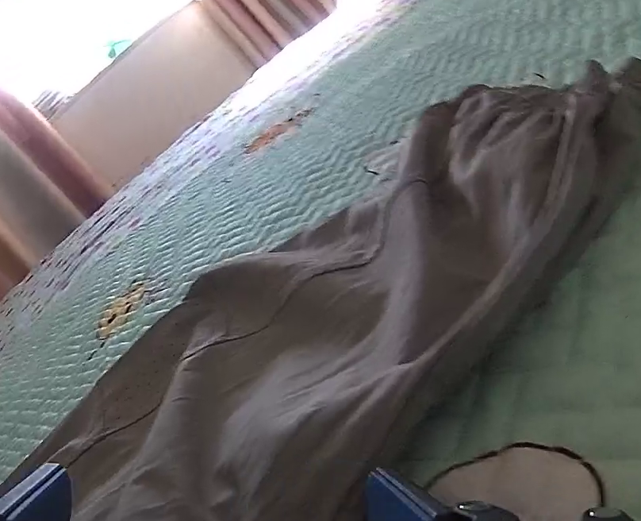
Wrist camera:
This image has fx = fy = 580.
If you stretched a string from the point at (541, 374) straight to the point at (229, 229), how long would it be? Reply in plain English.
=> Around 38.3 centimetres, point to point.
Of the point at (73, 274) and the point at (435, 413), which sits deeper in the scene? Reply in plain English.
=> The point at (73, 274), by depth.
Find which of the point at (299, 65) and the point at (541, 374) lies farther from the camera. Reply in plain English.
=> That's the point at (299, 65).
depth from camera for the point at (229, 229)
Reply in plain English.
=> 51.5 centimetres or so.
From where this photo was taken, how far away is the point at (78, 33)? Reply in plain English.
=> 275.7 centimetres or so.
